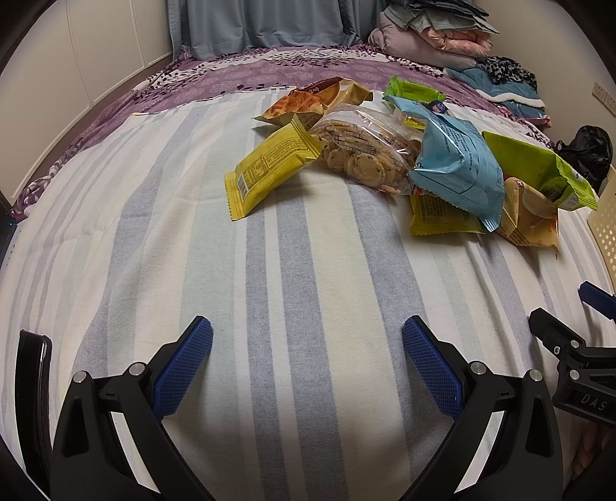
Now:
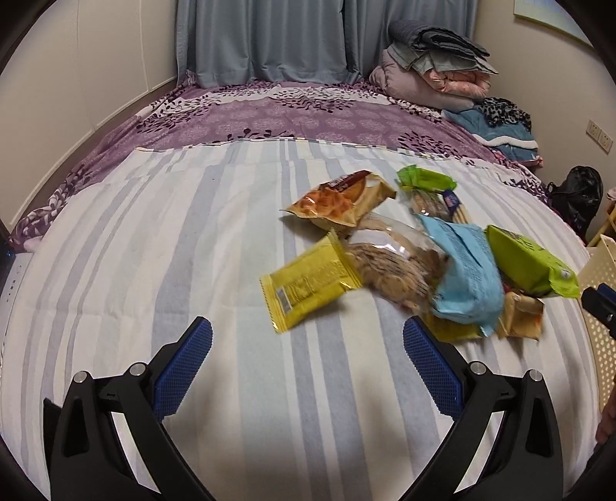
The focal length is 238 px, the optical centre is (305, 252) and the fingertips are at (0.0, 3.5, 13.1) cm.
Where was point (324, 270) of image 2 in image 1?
[282, 147]
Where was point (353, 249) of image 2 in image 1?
[317, 132]
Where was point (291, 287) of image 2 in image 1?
[249, 171]
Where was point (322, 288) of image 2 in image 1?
[279, 163]
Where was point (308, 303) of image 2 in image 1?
[264, 180]
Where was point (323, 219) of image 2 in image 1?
[289, 114]
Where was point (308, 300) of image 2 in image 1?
[264, 177]
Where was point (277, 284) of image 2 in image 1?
[238, 174]
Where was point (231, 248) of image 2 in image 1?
[200, 155]
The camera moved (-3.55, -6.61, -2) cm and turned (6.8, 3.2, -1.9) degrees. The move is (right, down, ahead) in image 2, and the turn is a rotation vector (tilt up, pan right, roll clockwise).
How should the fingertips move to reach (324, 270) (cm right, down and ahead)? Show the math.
Match in image 1: (282, 147)
Lens distortion: too large to triangulate
Depth by eye: about 17.3 cm
Right of the camera = (x - centre x) * depth / focal length = (324 - 305) * 17.3 / 238 = 1.4 cm
Down from the camera = (y - centre y) * depth / focal length = (270 - 252) * 17.3 / 238 = 1.3 cm
Offset = (right, down, depth) - fingertips = (1.4, 1.3, 17.3) - (0.0, 3.5, 13.1) = (1.4, -2.2, 4.2) cm
Between the fingers? no
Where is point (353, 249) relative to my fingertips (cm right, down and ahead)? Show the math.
Match in image 1: (317, 132)
Lens distortion: too large to triangulate
Depth by eye: about 18.9 cm
Right of the camera = (x - centre x) * depth / focal length = (353 - 305) * 18.9 / 238 = 3.8 cm
Down from the camera = (y - centre y) * depth / focal length = (249 - 252) * 18.9 / 238 = -0.2 cm
Offset = (right, down, depth) - fingertips = (3.8, -0.2, 18.9) - (0.0, 3.5, 13.1) = (3.8, -3.7, 5.8) cm
Between the fingers? no
